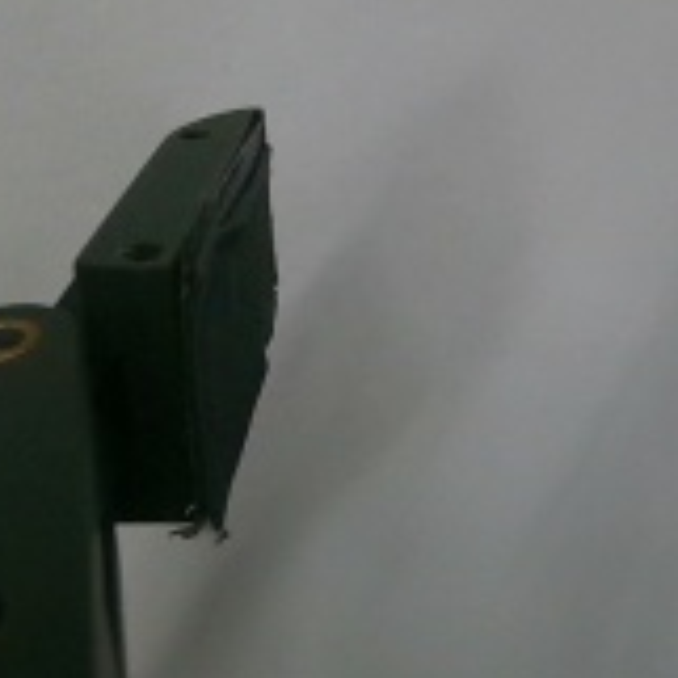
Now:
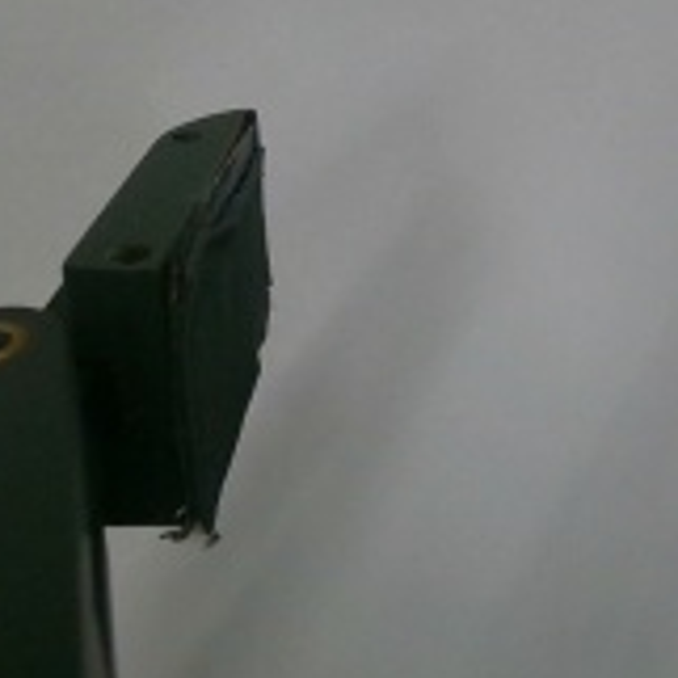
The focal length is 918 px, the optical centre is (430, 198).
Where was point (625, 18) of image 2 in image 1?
[651, 9]
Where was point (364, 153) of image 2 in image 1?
[380, 148]
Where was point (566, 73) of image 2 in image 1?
[589, 66]
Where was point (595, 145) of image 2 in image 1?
[618, 140]
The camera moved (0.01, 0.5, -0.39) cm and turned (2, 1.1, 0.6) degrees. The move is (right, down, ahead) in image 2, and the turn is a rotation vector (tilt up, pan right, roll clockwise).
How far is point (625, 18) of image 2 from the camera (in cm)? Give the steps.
Same point in image 1: (651, 9)
Lens distortion: small
Corrected for the turn = (651, 9) rotated by (-2, -1.1, -0.6) degrees = (629, 41)
Shift in y = 41 - 18 = 23 px
Pixels from centre = 41 - 198 = -157 px
Depth = (focal length * move down - pixels from centre * move ahead) / shift = (918 * 0.5 - (-157) * (-0.39)) / 23 = (459 - 61.23) / 23 = 397.77 / 23 = 17.3 cm
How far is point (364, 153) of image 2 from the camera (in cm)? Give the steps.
Same point in image 1: (380, 148)
Lens distortion: small
Corrected for the turn = (380, 148) rotated by (-2, -1.1, -0.6) degrees = (362, 181)
Shift in y = 181 - 153 = 28 px
Pixels from centre = 181 - 198 = -17 px
Depth = (focal length * move down - pixels from centre * move ahead) / shift = (918 * 0.5 - (-17) * (-0.39)) / 28 = (459 - 6.63) / 28 = 452.37 / 28 = 16.2 cm
